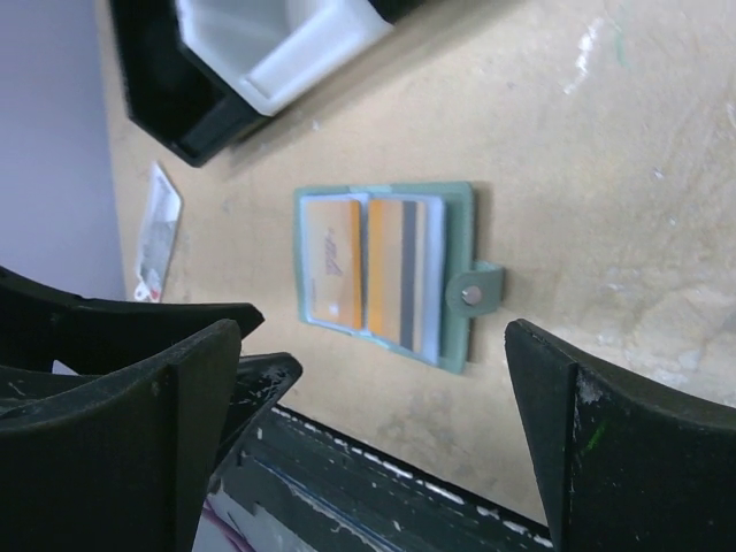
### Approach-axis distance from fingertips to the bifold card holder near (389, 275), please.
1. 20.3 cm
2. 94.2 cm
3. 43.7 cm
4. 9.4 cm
4. 9.4 cm

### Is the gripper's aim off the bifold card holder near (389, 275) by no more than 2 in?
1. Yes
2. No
2. No

